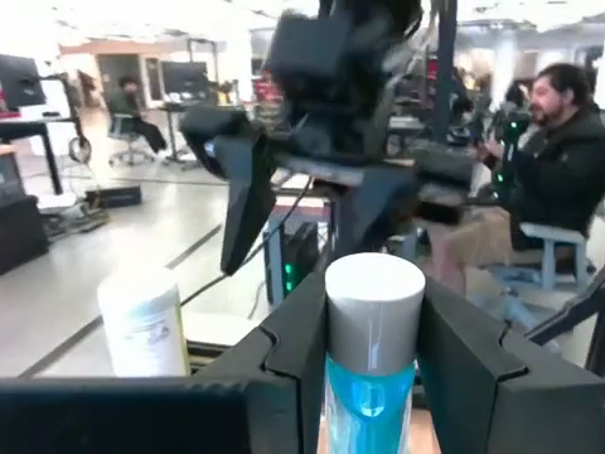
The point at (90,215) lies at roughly 4318 mm from the camera.
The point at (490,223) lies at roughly 1858 mm from the camera.
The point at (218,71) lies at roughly 5052 mm from the camera.
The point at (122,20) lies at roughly 4795 mm from the camera.
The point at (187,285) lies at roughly 3002 mm from the camera.
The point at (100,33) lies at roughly 4821 mm from the camera.
